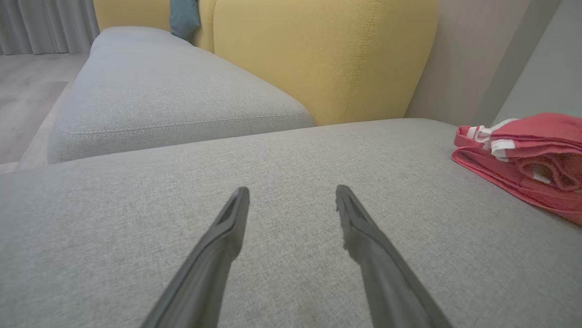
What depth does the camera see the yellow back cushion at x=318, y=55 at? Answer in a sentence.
The z-distance from the camera to the yellow back cushion at x=318, y=55 is 59.8cm.
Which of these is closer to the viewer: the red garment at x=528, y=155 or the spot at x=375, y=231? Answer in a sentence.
Weighing the red garment at x=528, y=155 against the spot at x=375, y=231 for camera distance, the nearer is the spot at x=375, y=231.
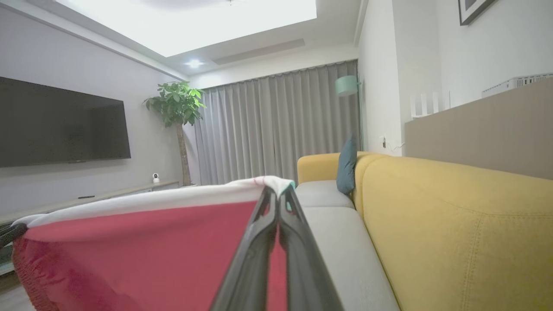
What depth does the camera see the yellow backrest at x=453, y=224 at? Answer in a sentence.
The z-distance from the camera to the yellow backrest at x=453, y=224 is 37.0cm.
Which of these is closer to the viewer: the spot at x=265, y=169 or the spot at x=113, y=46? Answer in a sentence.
Weighing the spot at x=265, y=169 against the spot at x=113, y=46 for camera distance, the nearer is the spot at x=113, y=46.
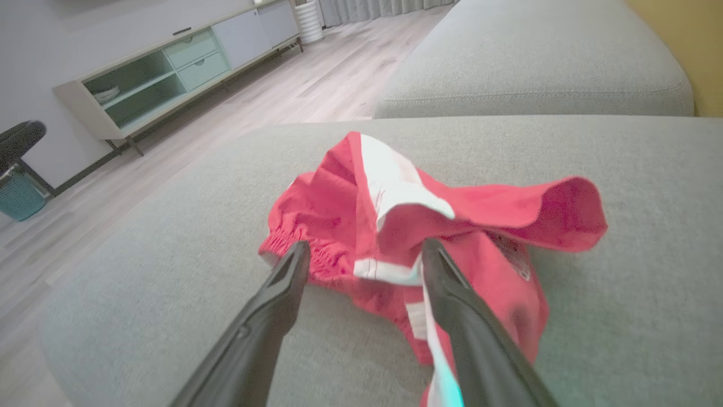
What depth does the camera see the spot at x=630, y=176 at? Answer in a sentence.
The z-distance from the camera to the spot at x=630, y=176 is 22.1cm.
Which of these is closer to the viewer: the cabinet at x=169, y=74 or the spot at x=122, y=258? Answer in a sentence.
Weighing the cabinet at x=169, y=74 against the spot at x=122, y=258 for camera distance, the nearer is the spot at x=122, y=258.
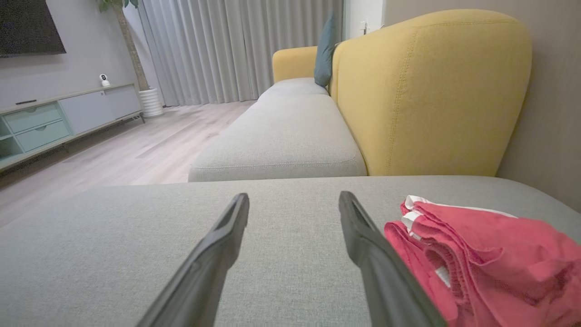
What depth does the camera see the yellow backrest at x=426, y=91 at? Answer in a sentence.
The z-distance from the camera to the yellow backrest at x=426, y=91 is 47.3cm.
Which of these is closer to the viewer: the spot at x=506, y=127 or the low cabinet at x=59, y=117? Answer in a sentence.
Weighing the spot at x=506, y=127 against the low cabinet at x=59, y=117 for camera distance, the nearer is the spot at x=506, y=127.
